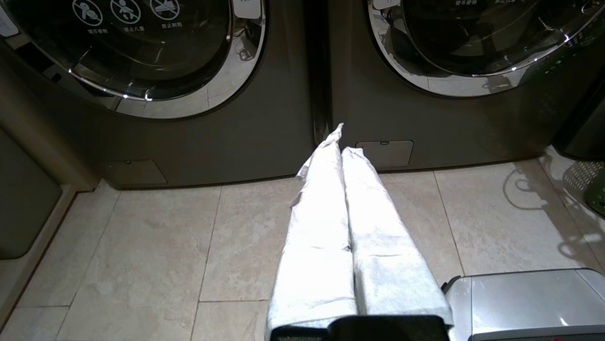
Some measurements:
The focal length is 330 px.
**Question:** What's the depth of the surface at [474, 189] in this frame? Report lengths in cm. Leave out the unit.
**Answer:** 99.1

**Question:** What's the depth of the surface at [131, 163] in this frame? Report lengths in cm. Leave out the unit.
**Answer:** 98.1

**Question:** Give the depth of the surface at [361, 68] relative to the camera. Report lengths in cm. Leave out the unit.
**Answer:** 76.4

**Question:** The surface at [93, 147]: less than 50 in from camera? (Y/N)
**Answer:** Y

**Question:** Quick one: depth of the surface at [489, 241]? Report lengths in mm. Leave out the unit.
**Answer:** 879

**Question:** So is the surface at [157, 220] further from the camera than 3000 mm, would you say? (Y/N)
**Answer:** N

